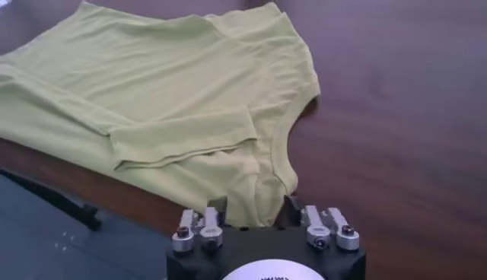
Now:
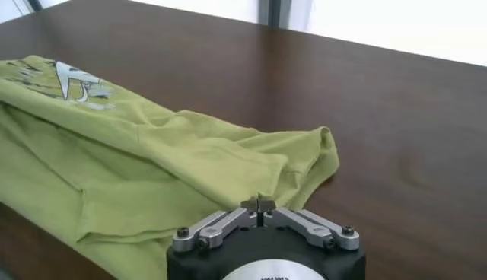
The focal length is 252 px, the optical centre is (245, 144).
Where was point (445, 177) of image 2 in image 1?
[399, 113]
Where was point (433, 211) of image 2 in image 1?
[388, 138]
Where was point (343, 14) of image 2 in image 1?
out of view
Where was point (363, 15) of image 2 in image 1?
out of view
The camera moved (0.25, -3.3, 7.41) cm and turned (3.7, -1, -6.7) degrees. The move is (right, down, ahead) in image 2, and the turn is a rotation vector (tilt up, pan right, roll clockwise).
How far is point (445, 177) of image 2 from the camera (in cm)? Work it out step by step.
Match in image 1: (399, 113)
Lens distortion: small
Corrected for the turn = (399, 113) rotated by (-3.7, 1, 6.7) degrees = (406, 148)
Parallax in x = 406 - 445 = -39 px
Pixels from centre = 406 - 245 = 161 px
Depth = (focal length * move right - pixels from centre * move ahead) / parallax = (252 * 0.25 - 161 * 7.41) / (-39) = (63 - 1193.01) / (-39) = -1130.01 / (-39) = 29.0 cm
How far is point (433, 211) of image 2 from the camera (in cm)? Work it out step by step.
Match in image 1: (388, 138)
Lens distortion: small
Corrected for the turn = (388, 138) rotated by (-3.7, 1, 6.7) degrees = (393, 171)
Parallax in x = 393 - 433 = -40 px
Pixels from centre = 393 - 245 = 148 px
Depth = (focal length * move right - pixels from centre * move ahead) / parallax = (252 * 0.25 - 148 * 7.41) / (-40) = (63 - 1096.68) / (-40) = -1033.68 / (-40) = 25.8 cm
